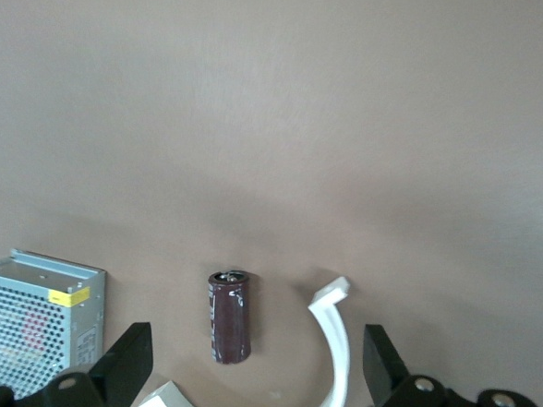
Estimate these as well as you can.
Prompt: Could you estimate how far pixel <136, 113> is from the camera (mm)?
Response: 274 millimeters.

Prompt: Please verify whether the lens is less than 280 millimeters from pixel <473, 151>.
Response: Yep.

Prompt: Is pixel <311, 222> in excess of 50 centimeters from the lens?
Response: Nope.

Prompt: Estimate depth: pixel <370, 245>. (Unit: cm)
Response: 24.4 centimeters.

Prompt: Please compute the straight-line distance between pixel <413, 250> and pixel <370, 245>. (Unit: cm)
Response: 2.8 centimeters.

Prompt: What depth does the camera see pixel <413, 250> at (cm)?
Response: 23.8 centimeters.

